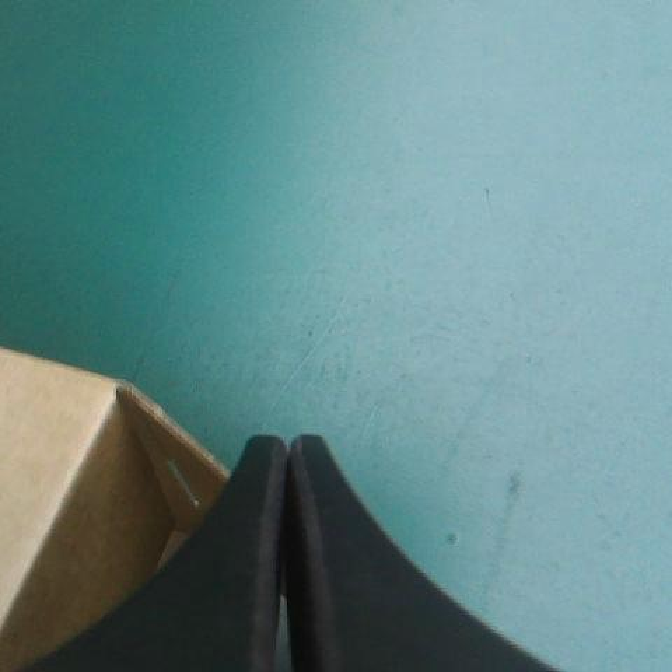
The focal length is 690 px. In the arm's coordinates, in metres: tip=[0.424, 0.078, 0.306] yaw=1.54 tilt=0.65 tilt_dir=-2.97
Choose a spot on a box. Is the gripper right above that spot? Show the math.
Box: pixel (14, 489)
Where the gripper would land: (347, 491)
Offset right in the image ~ -0.080 m
Offset up in the image ~ -0.001 m
Image right, in the arm's axes = (cos(yaw), sin(yaw)) = (cos(1.54), sin(1.54)) = (0.031, 1.000)
Image up, in the arm's axes = (-sin(yaw), cos(yaw)) = (-1.000, 0.031)
Move = offset right * image right + offset up * image up = -0.080 * (0.031, 1.000) + (-0.001) * (-1.000, 0.031) = (-0.001, -0.080) m
Goal = tip + move = (0.424, 0.078) + (-0.001, -0.080) = (0.423, -0.002) m
Distance to move = sqrt((-0.001)**2 + (-0.080)**2) = 0.080 m
Lined up (within 0.02 m)? 0.080 >= 0.02, so no
